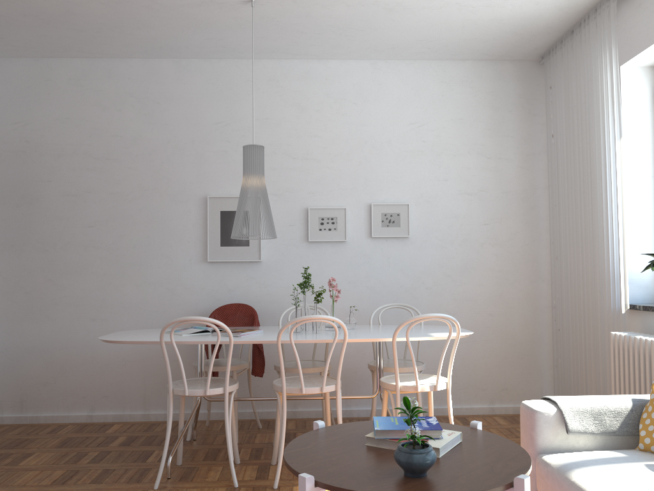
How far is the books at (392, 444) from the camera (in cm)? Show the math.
Edges: (365, 443), (462, 440)
Actual size ≈ 25.8 cm
Apparent size = √((462 − 365)² + (443 − 440)²) = 97 px
Focal length ≈ 570 px
Depth = focal length × actual size ÷ apparent size = 570 × 25.8 ÷ 97 = 151.6 cm
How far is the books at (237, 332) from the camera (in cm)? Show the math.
Edges: (211, 332), (262, 331)
Actual size ≈ 31.8 cm
Apparent size = √((262 − 211)² + (332 − 331)²) = 51 px
Depth = focal length × actual size ÷ apparent size = 570 × 31.8 ÷ 51 = 355.4 cm
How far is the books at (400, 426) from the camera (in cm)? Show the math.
Edges: (373, 428), (442, 428)
Actual size ≈ 18.5 cm
Apparent size = 442 − 373 = 69 px
Depth = focal length × actual size ÷ apparent size = 570 × 18.5 ÷ 69 = 152.8 cm
